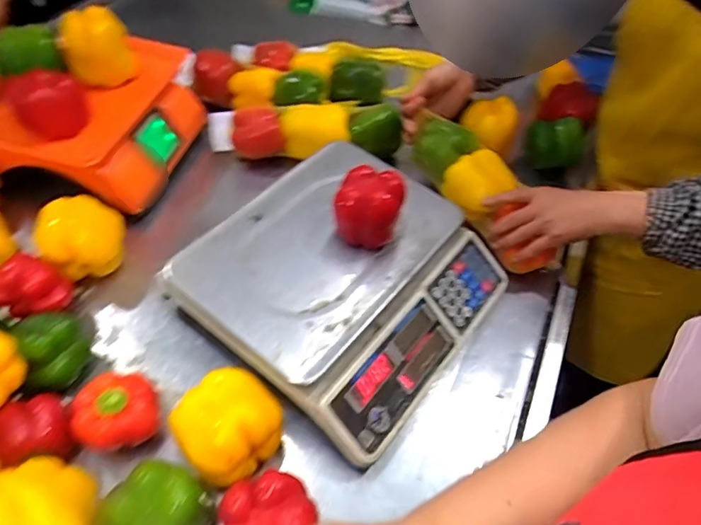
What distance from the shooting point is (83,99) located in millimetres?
624

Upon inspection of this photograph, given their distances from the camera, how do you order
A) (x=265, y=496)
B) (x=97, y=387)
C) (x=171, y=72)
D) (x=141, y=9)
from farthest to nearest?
(x=141, y=9) → (x=171, y=72) → (x=97, y=387) → (x=265, y=496)

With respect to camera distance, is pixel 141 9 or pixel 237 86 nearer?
pixel 237 86

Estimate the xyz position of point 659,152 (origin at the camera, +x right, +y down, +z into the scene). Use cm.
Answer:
(44.0, -15.7, 70.6)

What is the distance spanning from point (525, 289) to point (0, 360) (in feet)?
2.059

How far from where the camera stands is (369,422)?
1.746 feet

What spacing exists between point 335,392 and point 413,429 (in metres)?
0.121

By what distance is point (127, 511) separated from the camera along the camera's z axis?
0.417 meters

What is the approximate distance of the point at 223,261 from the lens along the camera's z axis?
56.0 centimetres

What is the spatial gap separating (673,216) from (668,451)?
43.1cm

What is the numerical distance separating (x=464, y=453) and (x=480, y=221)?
338mm

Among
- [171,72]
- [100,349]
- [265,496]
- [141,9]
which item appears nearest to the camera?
[265,496]

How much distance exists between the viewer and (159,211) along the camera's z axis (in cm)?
73.2

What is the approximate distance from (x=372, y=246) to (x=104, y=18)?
0.470 meters

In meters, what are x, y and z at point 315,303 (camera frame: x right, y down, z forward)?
(-0.038, 0.044, 0.541)

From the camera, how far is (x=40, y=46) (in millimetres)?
627

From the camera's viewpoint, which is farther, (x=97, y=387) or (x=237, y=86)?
(x=237, y=86)

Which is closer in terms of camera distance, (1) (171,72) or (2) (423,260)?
(2) (423,260)

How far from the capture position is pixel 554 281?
0.708 m

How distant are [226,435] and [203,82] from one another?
0.584 m

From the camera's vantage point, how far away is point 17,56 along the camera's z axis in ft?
2.018

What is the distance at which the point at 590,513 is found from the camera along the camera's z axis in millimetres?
262

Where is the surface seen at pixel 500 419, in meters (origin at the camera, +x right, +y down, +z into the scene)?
(0.179, 0.188, 0.591)
